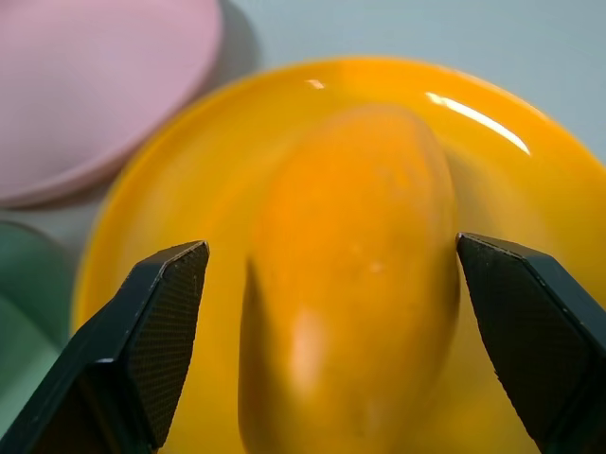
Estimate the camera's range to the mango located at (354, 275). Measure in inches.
3.4 in
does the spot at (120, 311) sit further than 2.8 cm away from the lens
yes
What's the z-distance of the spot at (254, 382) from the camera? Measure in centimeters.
9.1 cm
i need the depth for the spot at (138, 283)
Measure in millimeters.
70 mm
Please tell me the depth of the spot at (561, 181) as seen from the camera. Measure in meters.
0.150 m
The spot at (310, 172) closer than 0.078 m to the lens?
no
